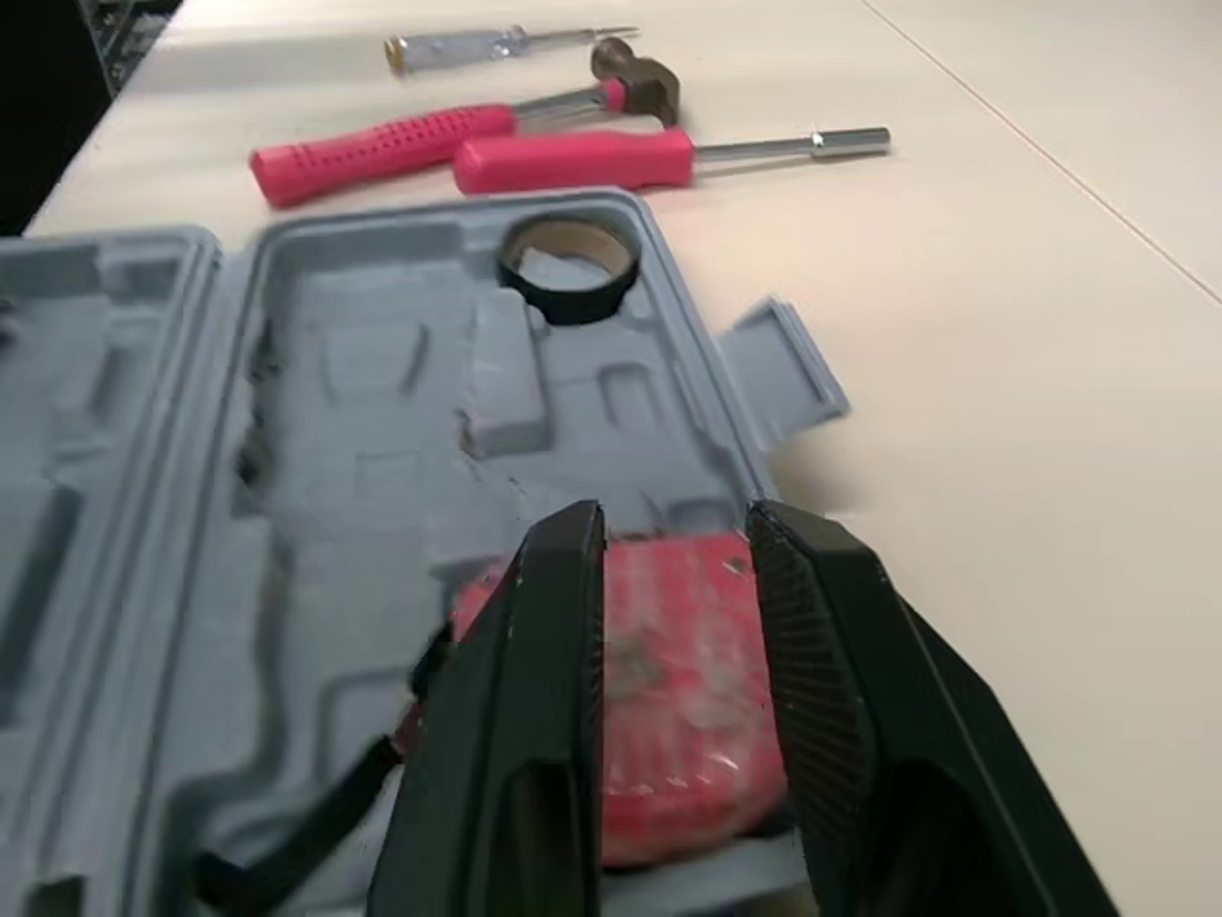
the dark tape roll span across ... 4.2 centimeters
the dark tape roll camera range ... 24.0 centimeters
